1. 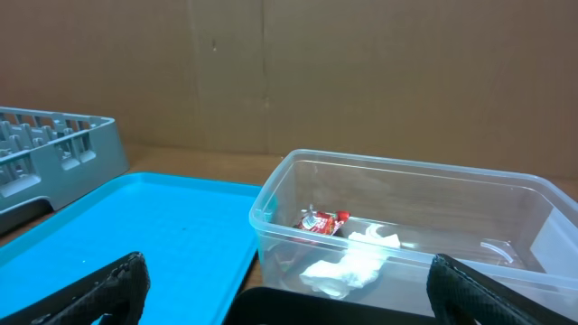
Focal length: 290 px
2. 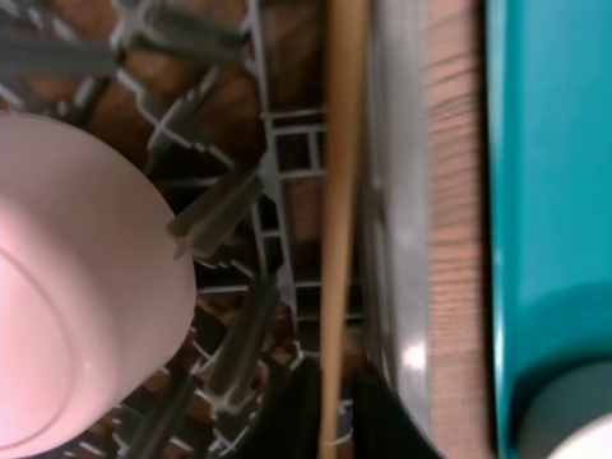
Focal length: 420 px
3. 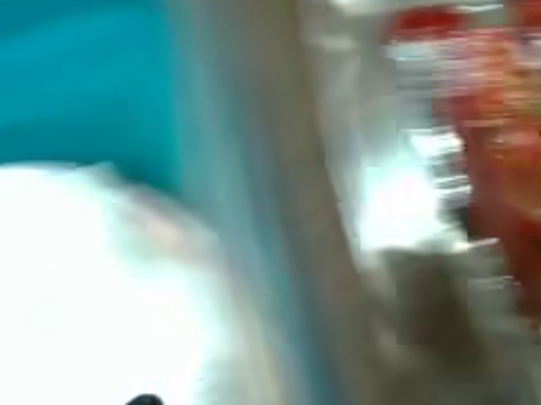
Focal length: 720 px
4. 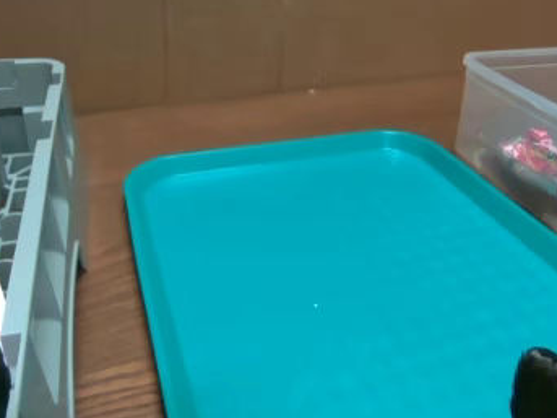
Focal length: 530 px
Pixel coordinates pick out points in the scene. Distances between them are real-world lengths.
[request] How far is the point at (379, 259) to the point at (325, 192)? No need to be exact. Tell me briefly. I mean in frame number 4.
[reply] Somewhere around 4 inches.
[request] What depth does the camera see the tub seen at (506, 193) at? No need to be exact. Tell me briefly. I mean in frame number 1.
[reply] About 14 inches from the camera.
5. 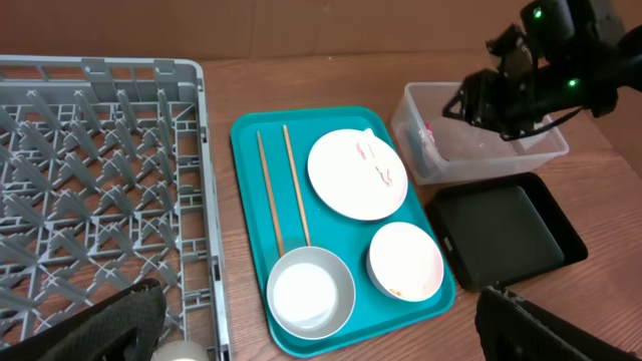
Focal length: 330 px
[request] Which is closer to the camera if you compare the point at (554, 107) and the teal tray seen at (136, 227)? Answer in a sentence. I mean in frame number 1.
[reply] The teal tray seen at (136, 227) is closest.
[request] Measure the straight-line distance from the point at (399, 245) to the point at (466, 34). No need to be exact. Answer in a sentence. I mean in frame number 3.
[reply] That's roughly 3 inches.
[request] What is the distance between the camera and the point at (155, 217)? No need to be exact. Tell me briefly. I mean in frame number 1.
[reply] About 17 inches from the camera.
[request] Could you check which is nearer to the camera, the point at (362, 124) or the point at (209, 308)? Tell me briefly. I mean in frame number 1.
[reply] The point at (209, 308), it seems.
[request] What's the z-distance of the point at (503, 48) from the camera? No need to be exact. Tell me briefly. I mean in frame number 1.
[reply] Somewhere near 19 inches.
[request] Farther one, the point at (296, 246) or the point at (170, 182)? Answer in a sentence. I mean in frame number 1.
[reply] The point at (170, 182) is further.
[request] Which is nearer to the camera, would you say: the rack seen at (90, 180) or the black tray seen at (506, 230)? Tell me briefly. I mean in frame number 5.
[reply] Going with the rack.
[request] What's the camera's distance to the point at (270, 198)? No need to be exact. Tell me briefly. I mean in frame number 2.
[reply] 7 inches from the camera.
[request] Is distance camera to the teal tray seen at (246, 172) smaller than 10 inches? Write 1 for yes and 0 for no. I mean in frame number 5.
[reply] 0
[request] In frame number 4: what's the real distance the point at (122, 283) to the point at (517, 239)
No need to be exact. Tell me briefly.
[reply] Looks like 12 inches.
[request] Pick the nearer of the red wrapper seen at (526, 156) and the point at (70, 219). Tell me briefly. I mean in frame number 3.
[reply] The red wrapper seen at (526, 156), I think.
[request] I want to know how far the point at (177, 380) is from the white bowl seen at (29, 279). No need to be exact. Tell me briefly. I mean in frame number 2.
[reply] approx 5 inches
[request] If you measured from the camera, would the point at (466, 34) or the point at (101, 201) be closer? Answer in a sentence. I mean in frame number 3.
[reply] The point at (466, 34) is closest.
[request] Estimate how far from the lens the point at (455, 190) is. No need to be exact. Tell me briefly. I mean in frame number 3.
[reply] 8 inches.
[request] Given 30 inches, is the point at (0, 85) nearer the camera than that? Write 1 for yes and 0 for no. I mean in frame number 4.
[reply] 1
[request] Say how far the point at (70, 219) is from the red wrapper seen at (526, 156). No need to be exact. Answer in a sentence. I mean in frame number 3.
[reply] It's about 6 inches.
